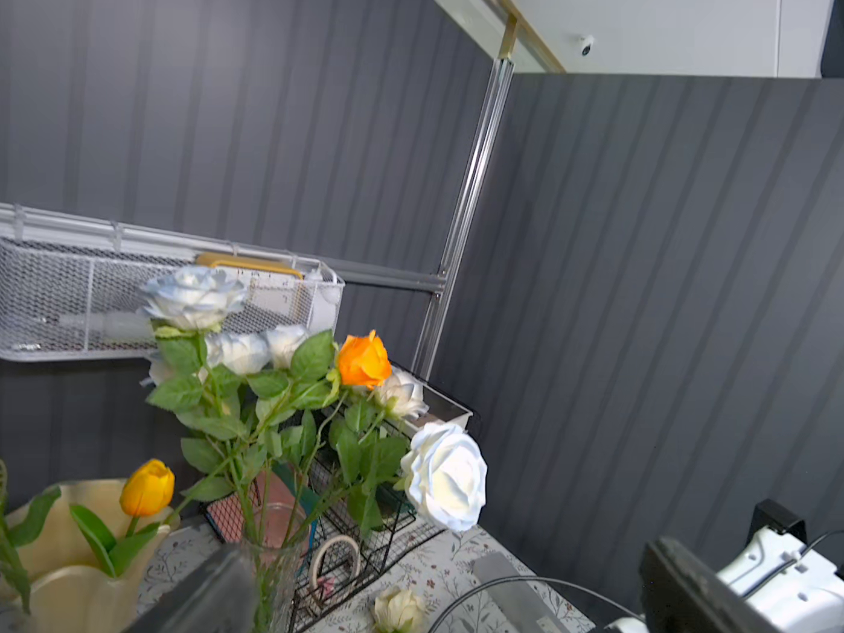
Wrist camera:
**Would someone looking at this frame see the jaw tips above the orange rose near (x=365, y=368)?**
No.

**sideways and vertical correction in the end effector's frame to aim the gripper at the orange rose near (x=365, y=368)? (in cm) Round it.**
It's 8 cm left and 14 cm down.

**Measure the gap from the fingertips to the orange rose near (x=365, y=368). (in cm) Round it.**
It measures 35 cm.

